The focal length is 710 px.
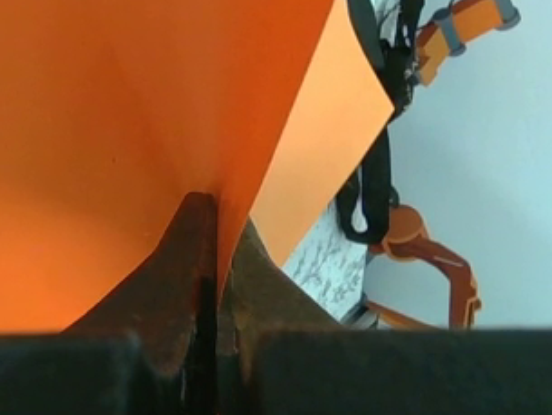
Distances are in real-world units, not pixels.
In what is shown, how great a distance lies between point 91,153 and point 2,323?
0.057m

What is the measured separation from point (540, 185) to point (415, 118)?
13.2 centimetres

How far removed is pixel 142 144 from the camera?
182 millimetres

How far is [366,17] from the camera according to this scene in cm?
54.2

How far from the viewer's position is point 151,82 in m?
0.179

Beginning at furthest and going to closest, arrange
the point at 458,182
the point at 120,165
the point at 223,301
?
1. the point at 458,182
2. the point at 120,165
3. the point at 223,301

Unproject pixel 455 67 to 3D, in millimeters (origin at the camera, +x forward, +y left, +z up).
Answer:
(697, -174, 137)

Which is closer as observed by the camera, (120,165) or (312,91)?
(120,165)

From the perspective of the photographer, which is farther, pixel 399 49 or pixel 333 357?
pixel 399 49

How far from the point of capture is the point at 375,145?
59.9 centimetres

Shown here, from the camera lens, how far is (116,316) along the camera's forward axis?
0.086 metres

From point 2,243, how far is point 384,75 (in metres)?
0.449

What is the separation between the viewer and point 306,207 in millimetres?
512

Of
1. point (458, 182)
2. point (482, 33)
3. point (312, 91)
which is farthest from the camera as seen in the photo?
point (458, 182)

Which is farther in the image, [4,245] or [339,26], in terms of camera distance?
[339,26]

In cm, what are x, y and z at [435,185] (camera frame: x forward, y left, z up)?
(73.4, -15.9, 2.4)

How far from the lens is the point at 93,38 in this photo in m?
0.182

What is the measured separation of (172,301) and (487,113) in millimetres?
649

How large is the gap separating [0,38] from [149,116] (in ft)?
0.150

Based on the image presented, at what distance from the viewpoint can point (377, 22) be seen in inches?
21.90

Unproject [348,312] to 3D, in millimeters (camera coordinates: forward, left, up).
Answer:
(702, -68, -98)

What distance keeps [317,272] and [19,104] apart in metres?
0.430

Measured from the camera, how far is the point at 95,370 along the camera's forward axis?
34mm
